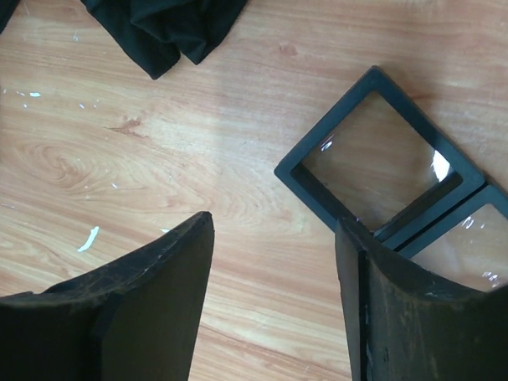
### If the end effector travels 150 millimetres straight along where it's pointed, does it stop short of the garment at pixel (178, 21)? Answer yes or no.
No

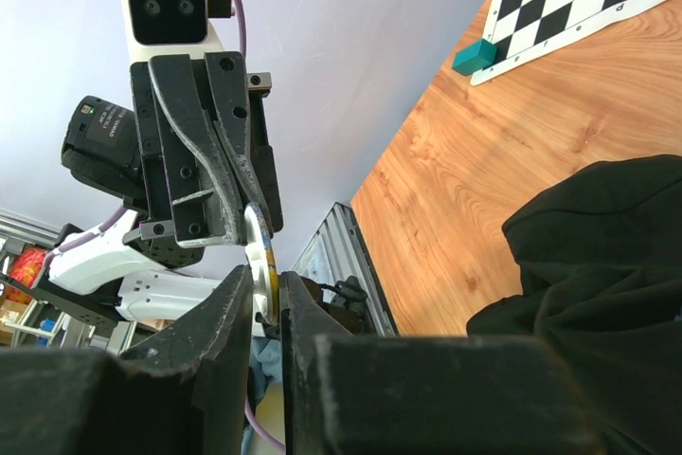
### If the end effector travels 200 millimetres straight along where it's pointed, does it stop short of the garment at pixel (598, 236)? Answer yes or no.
No

